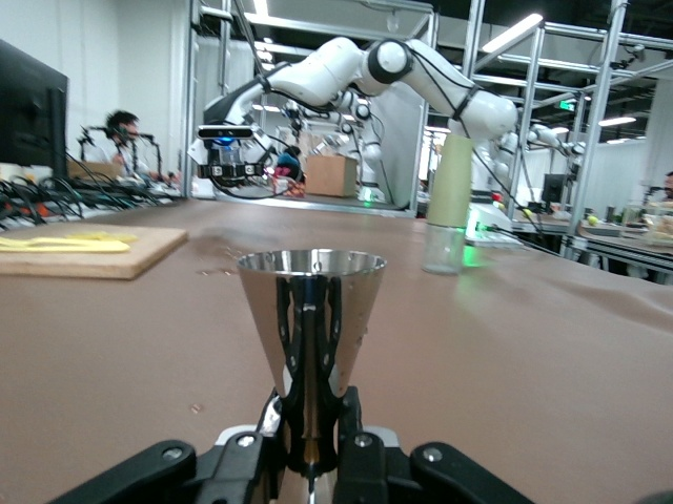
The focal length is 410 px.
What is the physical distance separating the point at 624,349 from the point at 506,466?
28.6 cm

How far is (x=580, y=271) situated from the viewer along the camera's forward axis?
86.6cm

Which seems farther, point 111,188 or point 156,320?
point 111,188

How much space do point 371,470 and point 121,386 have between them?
0.219 m

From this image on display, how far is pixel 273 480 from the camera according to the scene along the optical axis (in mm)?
127

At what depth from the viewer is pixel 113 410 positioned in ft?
0.772

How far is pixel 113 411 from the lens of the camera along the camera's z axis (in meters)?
0.234

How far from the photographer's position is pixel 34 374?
26.5cm

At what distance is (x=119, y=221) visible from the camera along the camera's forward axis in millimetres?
980

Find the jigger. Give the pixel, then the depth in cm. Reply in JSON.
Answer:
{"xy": [309, 298], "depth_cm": 11.2}

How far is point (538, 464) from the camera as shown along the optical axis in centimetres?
22.2

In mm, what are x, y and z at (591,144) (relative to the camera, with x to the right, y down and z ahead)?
(1151, -514, 1847)

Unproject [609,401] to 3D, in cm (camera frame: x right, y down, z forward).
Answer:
(20.1, 10.8, 30.1)

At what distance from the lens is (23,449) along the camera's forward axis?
0.197 metres

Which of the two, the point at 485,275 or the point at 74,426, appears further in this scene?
the point at 485,275

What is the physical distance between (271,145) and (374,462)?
877 mm

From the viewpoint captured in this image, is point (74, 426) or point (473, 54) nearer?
point (74, 426)

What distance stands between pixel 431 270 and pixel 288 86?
54.3cm
